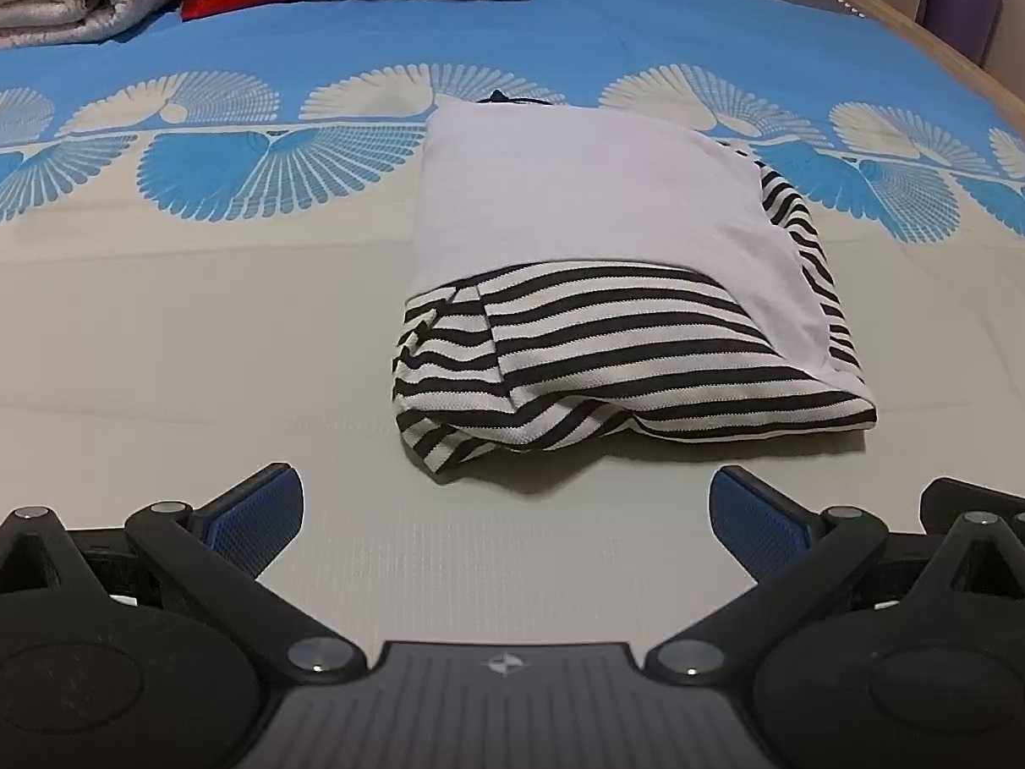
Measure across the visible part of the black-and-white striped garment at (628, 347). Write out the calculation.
Physical size ≈ 8.7 cm
Edges: (620, 262), (637, 431)
Apparent size = √((637 - 620)² + (431 - 262)²) = 170 px
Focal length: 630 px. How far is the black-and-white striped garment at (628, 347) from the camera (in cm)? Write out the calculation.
Distance from the camera = focal length × physical size / apparent size = 630 × 8.7 / 170 = 32.2 cm
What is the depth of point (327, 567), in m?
0.264
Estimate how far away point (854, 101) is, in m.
0.720
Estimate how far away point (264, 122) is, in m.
0.570
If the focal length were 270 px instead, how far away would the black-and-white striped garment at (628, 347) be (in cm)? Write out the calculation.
Distance from the camera = focal length × physical size / apparent size = 270 × 8.7 / 170 = 13.8 cm
